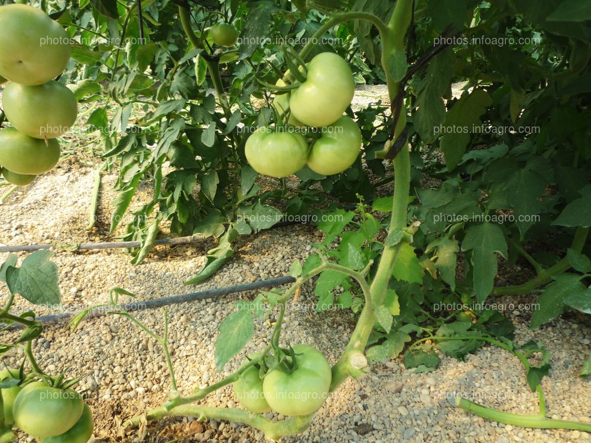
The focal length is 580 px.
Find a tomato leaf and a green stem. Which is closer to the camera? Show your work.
Tomato leaf: at (484, 255), depth: about 81.7 cm
Green stem: at (208, 60), depth: about 102.8 cm
Compare the depths: 81.7 < 102.8
Answer: tomato leaf
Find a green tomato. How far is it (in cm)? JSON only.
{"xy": [323, 91], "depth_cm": 53.2}
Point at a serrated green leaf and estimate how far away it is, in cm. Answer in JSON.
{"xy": [462, 125], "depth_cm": 87.5}
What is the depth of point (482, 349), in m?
0.919
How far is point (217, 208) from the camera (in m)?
1.206
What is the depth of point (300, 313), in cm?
98.6
